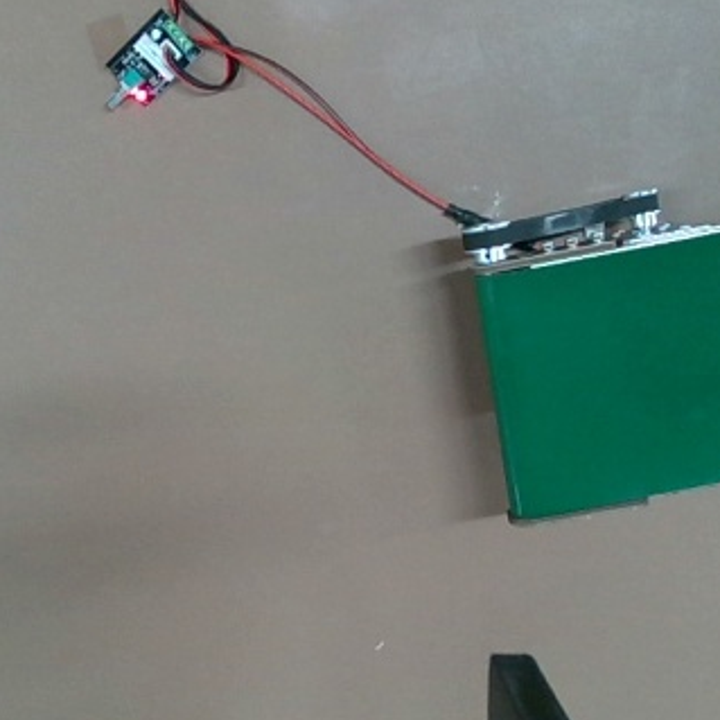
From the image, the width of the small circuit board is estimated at 3 cm.
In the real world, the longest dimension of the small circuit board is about 6 cm.
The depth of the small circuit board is 53 cm.
